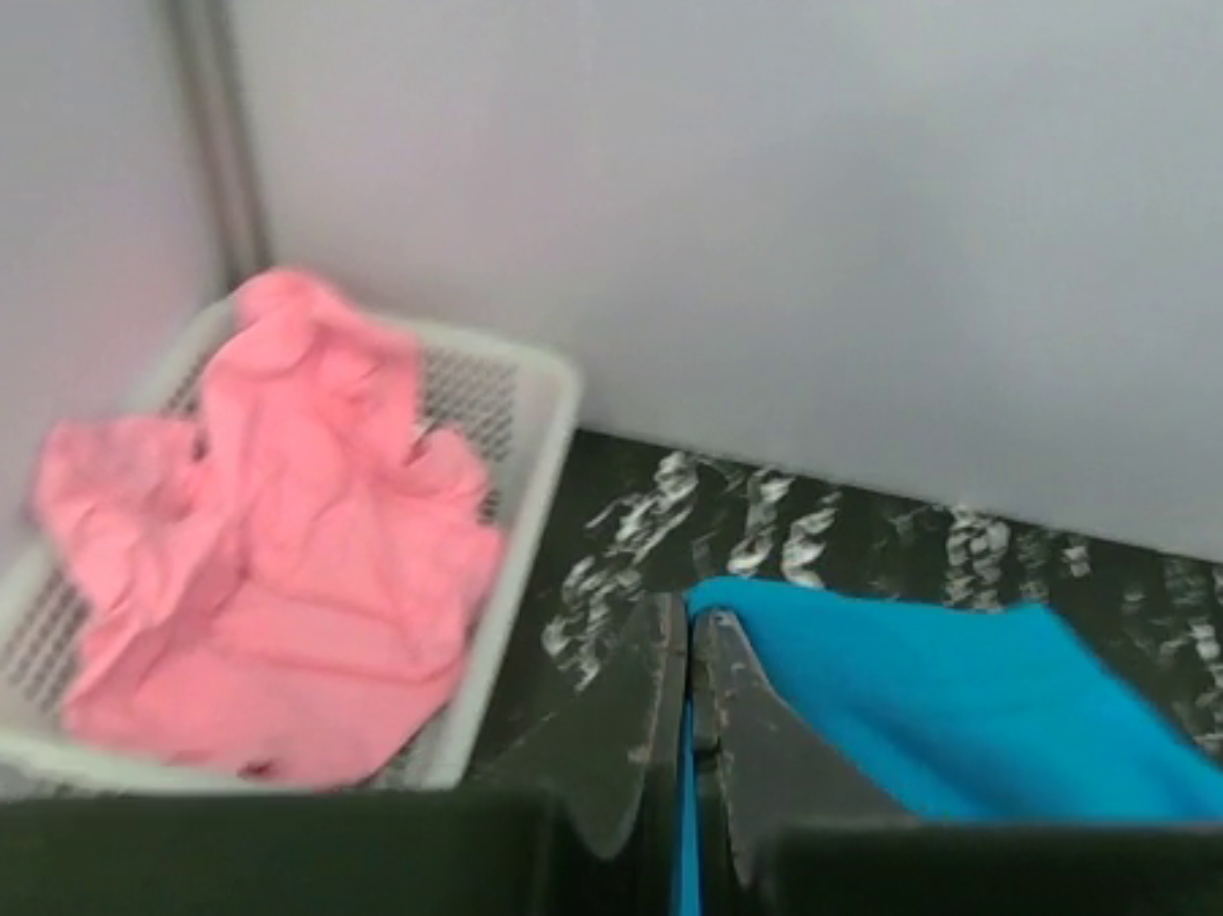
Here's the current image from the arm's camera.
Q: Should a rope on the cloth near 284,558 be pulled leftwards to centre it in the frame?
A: No.
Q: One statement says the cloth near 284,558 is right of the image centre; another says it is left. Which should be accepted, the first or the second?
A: The second.
